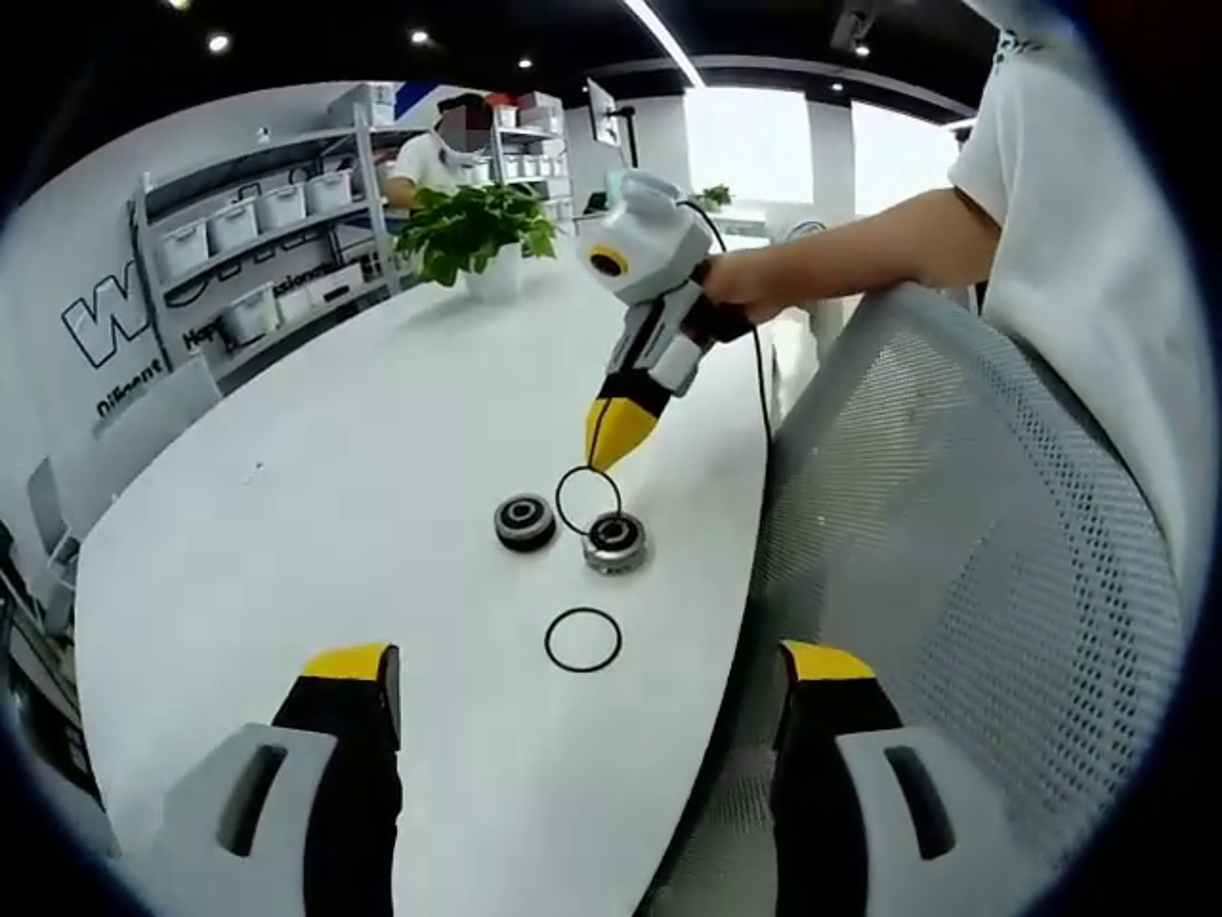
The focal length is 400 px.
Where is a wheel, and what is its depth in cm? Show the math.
Pixel: (526, 522)
Edge pixels: (495, 523), (556, 523)
Size in the image = 556 − 495 = 61 px
True size ≈ 4.3 cm
Depth = focal length × true size ÷ size in the image = 400 × 4.3 ÷ 61 = 28.2 cm
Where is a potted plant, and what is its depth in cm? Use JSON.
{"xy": [472, 228], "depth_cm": 71.3}
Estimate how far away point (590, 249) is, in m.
0.237
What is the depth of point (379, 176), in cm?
182.5
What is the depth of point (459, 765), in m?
0.159
